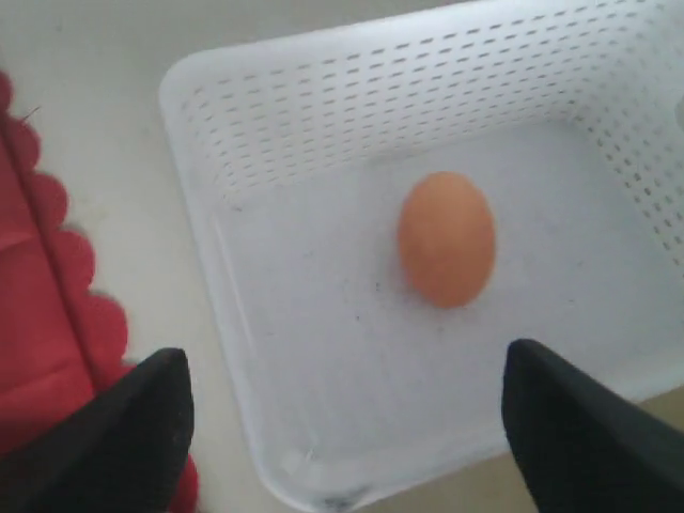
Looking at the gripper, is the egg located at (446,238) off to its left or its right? right
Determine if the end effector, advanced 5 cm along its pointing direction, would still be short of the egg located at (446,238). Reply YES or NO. YES
